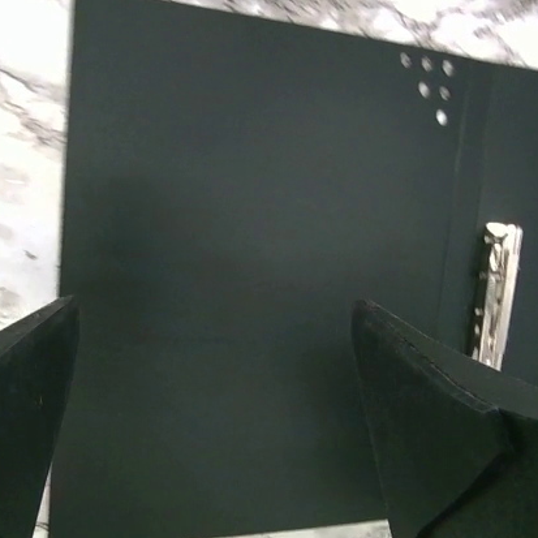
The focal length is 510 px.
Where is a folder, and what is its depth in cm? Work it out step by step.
Pixel: (272, 173)
Opposite edges: (337, 523), (362, 37)
Size in pixels = √((362 - 337)² + (523 - 37)²) = 487 px
Actual size ≈ 30.6 cm
Distance = focal length × actual size / size in pixels = 510 × 30.6 / 487 = 32.0 cm
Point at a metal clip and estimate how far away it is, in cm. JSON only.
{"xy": [503, 239], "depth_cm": 33.1}
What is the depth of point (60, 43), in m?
0.26
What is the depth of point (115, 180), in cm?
27.1
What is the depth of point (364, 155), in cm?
30.6
